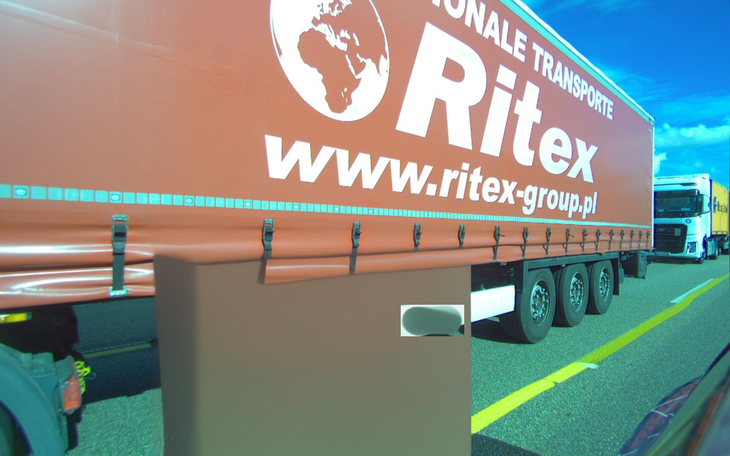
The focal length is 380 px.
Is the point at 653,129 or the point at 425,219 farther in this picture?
the point at 653,129

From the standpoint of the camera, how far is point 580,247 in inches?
220

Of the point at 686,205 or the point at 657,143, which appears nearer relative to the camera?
the point at 657,143

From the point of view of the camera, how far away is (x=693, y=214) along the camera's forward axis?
52.6 feet

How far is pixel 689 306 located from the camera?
7.19 meters

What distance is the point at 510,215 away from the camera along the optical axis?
4.23m

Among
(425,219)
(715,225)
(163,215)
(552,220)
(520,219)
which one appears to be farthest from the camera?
(715,225)

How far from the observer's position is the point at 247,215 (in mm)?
2614

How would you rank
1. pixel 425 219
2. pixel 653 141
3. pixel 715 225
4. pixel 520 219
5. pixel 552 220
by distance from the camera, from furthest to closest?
pixel 715 225
pixel 653 141
pixel 552 220
pixel 520 219
pixel 425 219

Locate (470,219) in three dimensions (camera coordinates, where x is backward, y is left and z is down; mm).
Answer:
(-4040, -1187, -38)

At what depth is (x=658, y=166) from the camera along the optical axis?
8.70 m

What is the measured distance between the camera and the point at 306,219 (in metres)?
2.95

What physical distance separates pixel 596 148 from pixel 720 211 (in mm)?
19165

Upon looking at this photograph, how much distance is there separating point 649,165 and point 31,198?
10098 mm

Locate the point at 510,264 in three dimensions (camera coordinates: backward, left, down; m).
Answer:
(-4.70, -1.88, 0.49)

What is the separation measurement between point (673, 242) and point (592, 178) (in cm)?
1488

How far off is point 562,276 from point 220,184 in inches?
200

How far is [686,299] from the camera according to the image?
7780 mm

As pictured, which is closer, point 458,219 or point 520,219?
point 458,219

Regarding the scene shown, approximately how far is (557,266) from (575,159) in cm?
151

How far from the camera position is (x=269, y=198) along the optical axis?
2266 millimetres

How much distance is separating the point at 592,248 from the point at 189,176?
5896mm

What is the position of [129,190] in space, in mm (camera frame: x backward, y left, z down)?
(-1820, 1111, -152)
